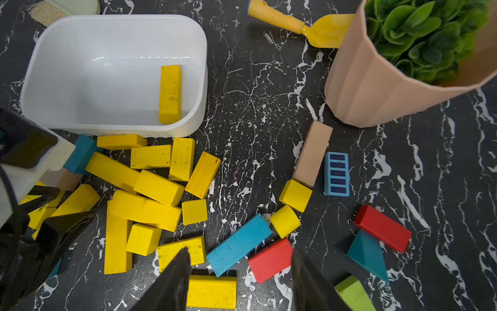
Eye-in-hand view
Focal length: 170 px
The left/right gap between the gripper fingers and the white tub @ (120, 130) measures 16cm left.
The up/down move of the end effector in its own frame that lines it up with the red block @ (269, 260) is 13cm down.
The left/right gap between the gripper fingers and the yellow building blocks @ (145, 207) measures 13cm left.
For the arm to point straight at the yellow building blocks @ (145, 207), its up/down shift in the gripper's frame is 8cm down.
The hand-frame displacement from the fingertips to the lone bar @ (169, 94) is 12cm left, 5cm up and 23cm forward.
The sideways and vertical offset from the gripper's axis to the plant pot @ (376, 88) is 14cm right and 7cm up.
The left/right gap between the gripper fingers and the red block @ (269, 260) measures 4cm right.
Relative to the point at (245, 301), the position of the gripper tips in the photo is higher.
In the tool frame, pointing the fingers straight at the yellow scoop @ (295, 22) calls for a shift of 9cm right and 15cm up.
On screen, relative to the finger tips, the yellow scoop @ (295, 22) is higher.
